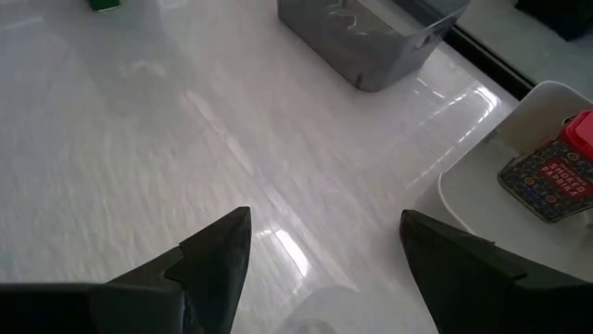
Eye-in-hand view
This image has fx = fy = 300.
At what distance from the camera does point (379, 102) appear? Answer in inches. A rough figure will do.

14in.

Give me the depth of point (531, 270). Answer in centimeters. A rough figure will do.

Its depth is about 6cm.

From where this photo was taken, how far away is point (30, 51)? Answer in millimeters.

Close to 318mm.

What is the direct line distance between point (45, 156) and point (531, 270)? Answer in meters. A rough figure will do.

My estimate is 0.34m.

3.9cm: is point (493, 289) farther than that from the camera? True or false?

true

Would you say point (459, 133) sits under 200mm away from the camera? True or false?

false

